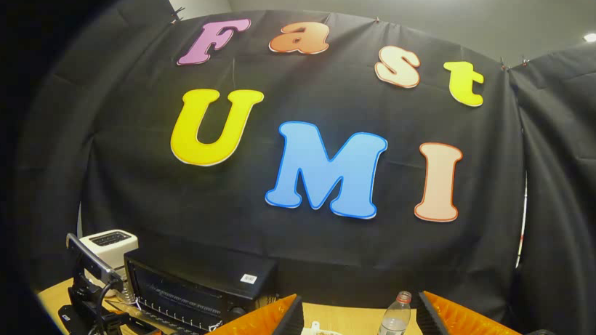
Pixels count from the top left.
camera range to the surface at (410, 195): 0.609 meters
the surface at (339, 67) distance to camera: 0.713 meters
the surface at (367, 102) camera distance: 0.674 meters
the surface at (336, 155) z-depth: 0.645 meters
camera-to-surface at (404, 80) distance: 0.691 meters
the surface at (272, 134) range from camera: 0.679 meters
